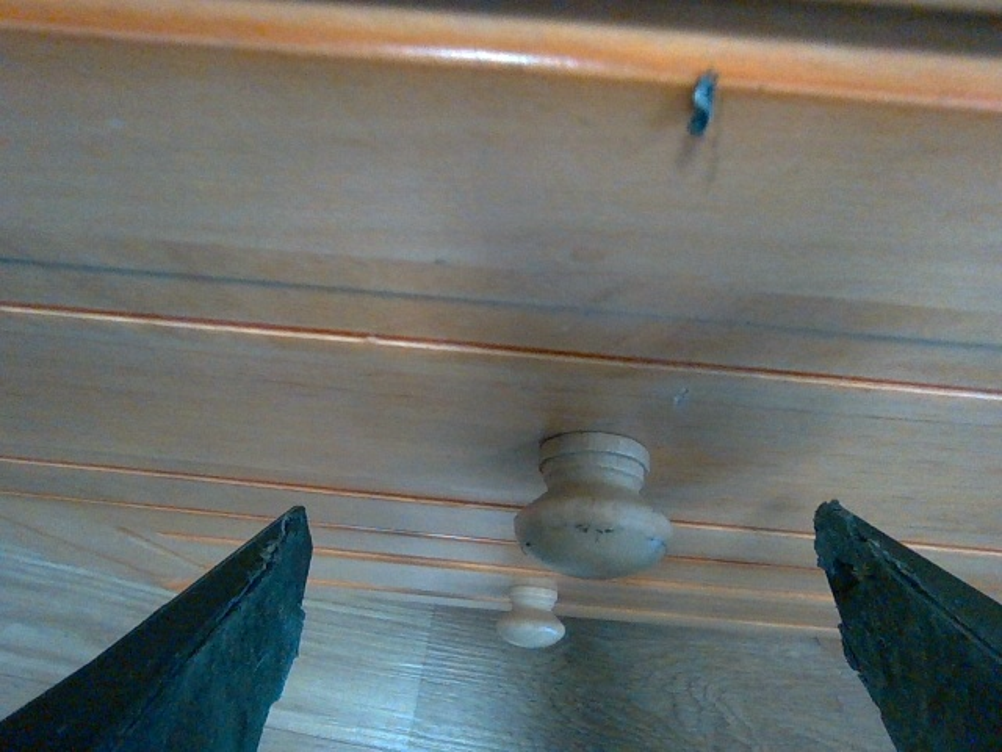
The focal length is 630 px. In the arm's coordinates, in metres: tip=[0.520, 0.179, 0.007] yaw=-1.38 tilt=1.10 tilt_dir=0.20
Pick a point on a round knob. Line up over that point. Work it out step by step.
Round knob: pixel (529, 625)
Spot straight below the gripper: (550, 523)
Offset right in the image ≈ 0.002 m
Offset up in the image ≈ 0.015 m, ignoring height (the point only appears below the landing spot because of the viewpoint)
Image right, in the arm's axes = (cos(yaw), sin(yaw)) = (cos(-1.38), sin(-1.38)) = (0.190, -0.982)
Image up, in the arm's axes = (-sin(yaw), cos(yaw)) = (0.982, 0.190)
Move = offset right * image right + offset up * image up = 0.002 * (0.190, -0.982) + 0.015 * (0.982, 0.190) = (0.015, 0.001) m
Goal = tip + move = (0.520, 0.179) + (0.015, 0.001) = (0.535, 0.180) m
Distance to move = sqrt(0.015^2 + 0.001^2) = 0.015 m
Already lined up (within 0.02 m)? 0.015 < 0.02, so yes
